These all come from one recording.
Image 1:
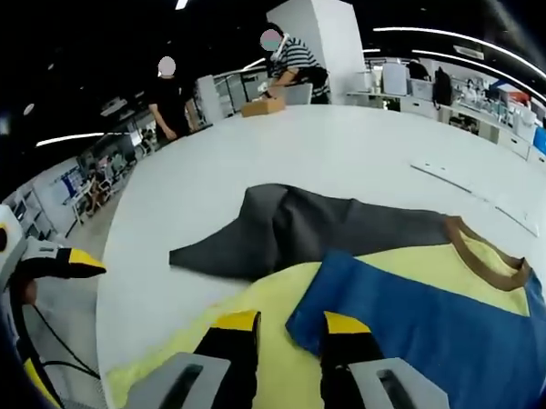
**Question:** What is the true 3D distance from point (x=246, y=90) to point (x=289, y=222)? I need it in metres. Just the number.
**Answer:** 6.056

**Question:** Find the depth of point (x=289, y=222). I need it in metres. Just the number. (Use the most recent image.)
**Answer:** 0.199

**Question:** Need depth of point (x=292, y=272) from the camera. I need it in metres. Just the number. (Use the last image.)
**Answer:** 0.162

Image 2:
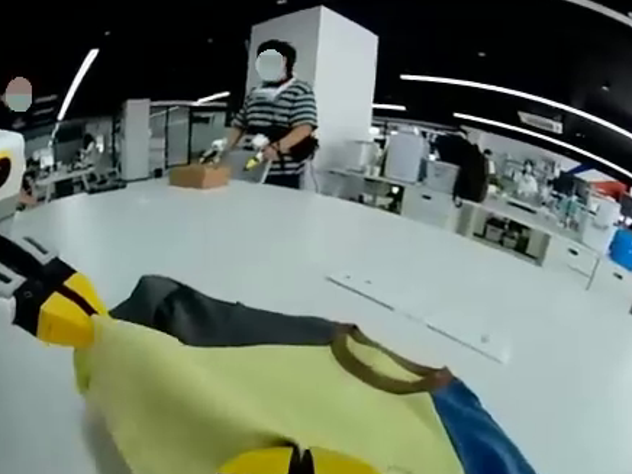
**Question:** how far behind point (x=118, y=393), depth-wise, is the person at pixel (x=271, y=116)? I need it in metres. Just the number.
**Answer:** 1.526

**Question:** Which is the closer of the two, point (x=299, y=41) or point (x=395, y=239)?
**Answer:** point (x=395, y=239)

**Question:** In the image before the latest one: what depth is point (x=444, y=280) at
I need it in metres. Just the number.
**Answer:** 0.111

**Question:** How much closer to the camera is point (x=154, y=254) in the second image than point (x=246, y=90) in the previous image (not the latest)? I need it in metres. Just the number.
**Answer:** 4.540

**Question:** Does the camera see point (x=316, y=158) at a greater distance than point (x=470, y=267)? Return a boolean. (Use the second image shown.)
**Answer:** true

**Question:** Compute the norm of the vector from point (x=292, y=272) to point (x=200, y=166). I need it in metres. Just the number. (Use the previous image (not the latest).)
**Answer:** 0.453

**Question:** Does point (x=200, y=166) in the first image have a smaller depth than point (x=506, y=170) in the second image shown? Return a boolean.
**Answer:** true

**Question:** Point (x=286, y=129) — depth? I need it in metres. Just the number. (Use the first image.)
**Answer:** 0.632

